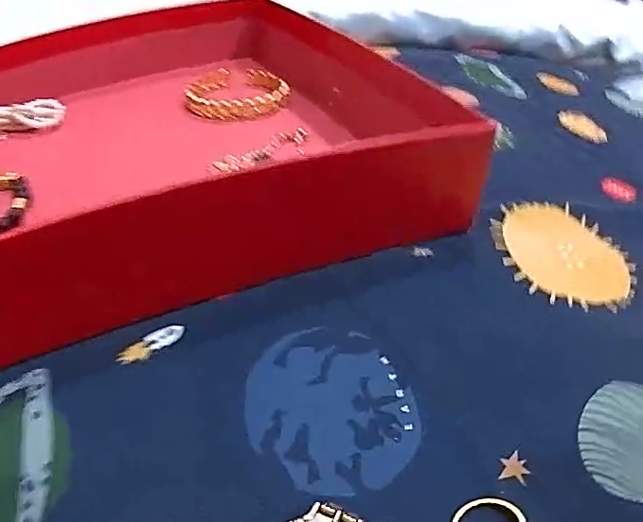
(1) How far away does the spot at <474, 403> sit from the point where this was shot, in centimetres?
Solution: I'd estimate 17.0 centimetres.
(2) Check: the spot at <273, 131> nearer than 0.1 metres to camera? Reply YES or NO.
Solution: NO
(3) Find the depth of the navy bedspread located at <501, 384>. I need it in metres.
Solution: The navy bedspread located at <501, 384> sits about 0.177 metres away.
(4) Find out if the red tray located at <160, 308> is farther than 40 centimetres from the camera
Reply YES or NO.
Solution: NO
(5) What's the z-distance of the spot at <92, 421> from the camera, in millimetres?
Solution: About 153 millimetres from the camera.
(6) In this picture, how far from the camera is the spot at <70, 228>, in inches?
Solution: Around 6.1 inches.
